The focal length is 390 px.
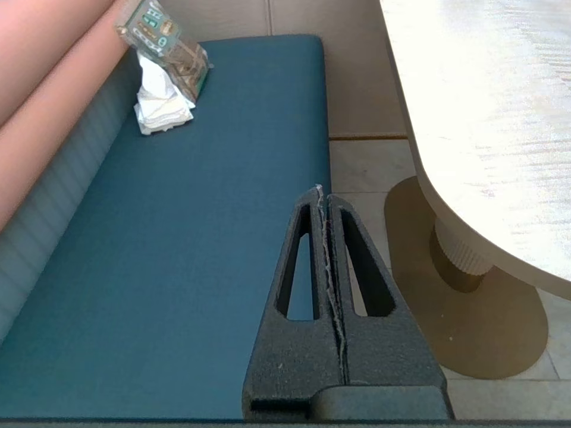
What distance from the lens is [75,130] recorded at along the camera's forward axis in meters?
0.87

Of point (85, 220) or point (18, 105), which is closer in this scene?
point (18, 105)

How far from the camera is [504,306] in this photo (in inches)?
42.72

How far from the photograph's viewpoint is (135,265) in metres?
0.73

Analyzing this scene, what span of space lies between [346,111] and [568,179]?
1381 millimetres

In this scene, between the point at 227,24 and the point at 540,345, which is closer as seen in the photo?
the point at 540,345

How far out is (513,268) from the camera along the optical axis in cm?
30.6

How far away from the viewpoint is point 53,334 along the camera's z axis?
0.64 m

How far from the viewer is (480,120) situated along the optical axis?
1.369ft

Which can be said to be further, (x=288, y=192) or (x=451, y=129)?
(x=288, y=192)

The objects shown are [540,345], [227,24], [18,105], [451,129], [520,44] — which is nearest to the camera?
[451,129]

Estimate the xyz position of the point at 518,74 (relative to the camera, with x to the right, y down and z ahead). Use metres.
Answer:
(0.291, -0.174, 0.480)

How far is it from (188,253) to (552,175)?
1.911ft

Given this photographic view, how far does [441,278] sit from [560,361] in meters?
0.35

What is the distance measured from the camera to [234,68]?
1233mm

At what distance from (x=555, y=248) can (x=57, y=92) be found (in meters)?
0.84

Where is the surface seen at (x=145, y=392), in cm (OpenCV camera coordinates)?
(-20.4, 26.1, 56.2)

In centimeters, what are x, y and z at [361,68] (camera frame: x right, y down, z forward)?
(30.1, -57.3, 152.1)

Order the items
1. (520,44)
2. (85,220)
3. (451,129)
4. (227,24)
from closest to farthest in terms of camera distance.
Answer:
1. (451,129)
2. (520,44)
3. (85,220)
4. (227,24)

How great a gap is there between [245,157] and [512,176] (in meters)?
0.65

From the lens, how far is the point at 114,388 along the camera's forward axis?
0.57m

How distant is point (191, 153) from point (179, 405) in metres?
0.58

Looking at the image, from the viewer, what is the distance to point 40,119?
71.0cm
